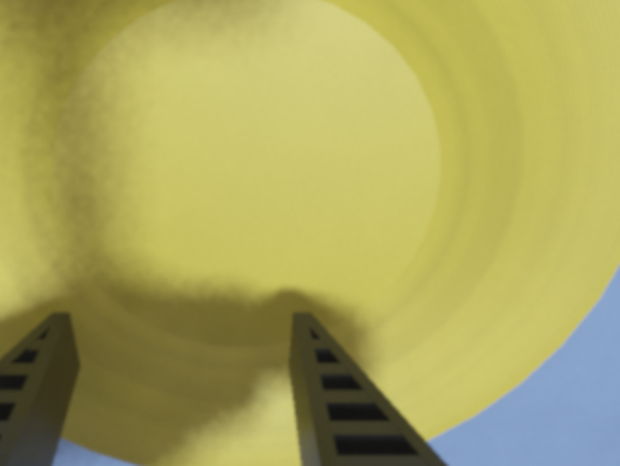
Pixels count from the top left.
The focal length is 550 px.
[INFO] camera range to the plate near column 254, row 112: 111 mm.
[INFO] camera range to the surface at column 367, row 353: 140 mm.
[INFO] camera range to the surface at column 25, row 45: 94 mm.
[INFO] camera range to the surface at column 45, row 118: 104 mm.
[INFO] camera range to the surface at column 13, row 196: 108 mm.
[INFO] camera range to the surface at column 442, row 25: 105 mm.
